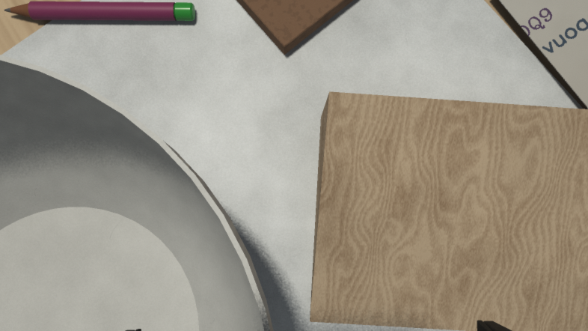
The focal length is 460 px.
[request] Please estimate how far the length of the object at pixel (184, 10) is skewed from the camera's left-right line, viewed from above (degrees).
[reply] 0
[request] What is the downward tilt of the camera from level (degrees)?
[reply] 82
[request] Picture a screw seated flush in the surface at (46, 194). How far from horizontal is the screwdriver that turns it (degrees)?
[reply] 40
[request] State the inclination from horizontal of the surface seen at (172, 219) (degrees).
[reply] 55
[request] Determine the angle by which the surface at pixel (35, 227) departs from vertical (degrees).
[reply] 90
